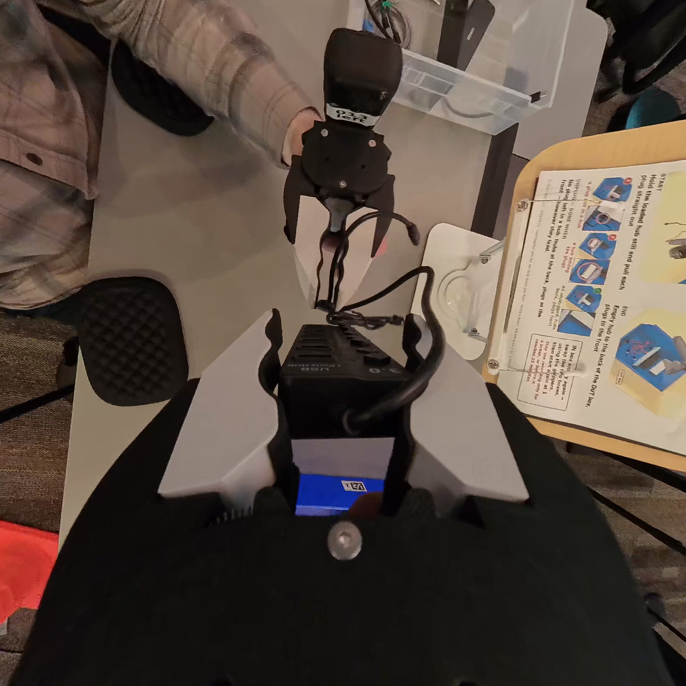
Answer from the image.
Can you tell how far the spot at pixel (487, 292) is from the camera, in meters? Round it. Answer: 0.54 meters
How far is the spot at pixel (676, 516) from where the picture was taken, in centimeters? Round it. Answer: 190 centimeters
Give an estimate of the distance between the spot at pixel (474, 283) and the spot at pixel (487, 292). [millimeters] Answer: 34 millimeters
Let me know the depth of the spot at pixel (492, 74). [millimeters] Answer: 486 millimeters
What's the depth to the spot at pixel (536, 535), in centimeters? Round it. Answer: 5 centimeters
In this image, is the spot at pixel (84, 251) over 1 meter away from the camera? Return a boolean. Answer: false
